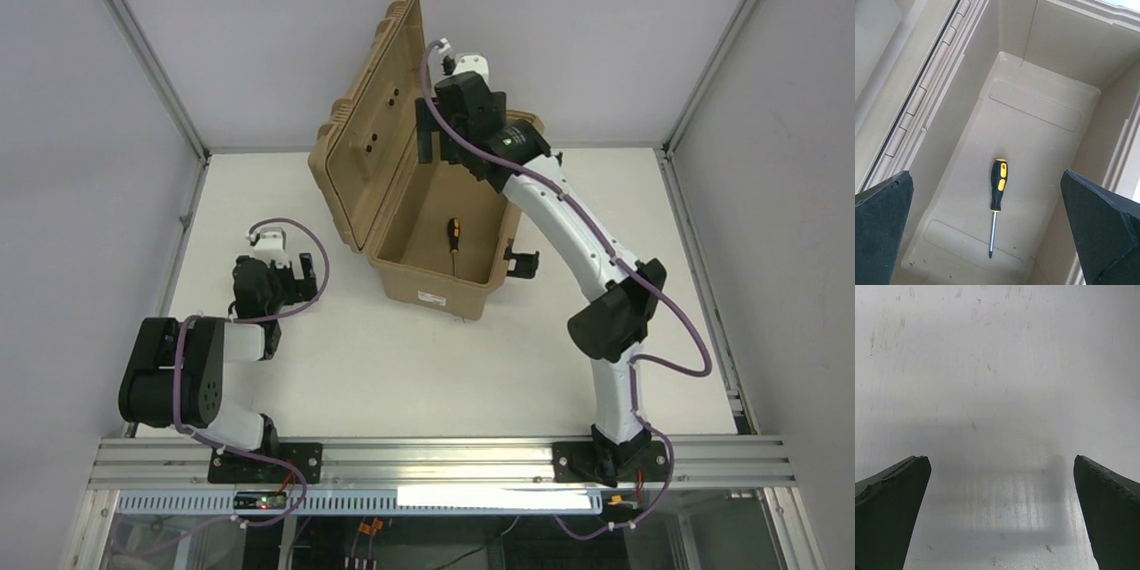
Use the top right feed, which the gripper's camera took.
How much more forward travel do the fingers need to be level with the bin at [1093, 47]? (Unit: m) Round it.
roughly 0.25 m

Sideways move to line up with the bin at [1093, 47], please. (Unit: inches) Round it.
right by 6 in

